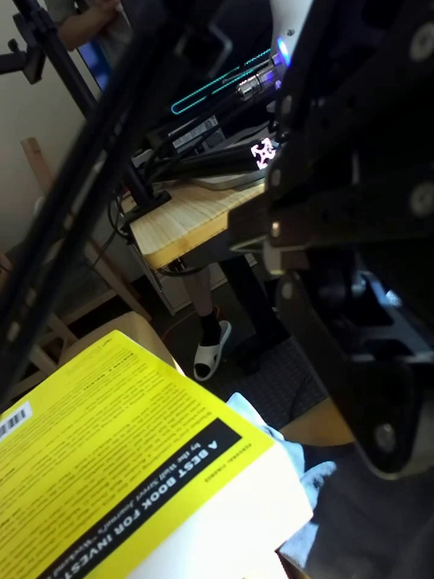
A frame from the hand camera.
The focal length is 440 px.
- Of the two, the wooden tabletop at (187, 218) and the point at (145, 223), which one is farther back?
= point at (145, 223)
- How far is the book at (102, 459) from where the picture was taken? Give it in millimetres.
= 210
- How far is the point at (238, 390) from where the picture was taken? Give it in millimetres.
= 1464
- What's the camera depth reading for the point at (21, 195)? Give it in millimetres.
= 2170
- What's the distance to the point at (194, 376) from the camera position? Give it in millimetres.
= 1638
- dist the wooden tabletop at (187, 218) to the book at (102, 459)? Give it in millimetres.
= 354
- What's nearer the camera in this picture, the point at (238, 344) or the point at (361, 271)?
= point at (361, 271)
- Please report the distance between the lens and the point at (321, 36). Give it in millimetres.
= 107
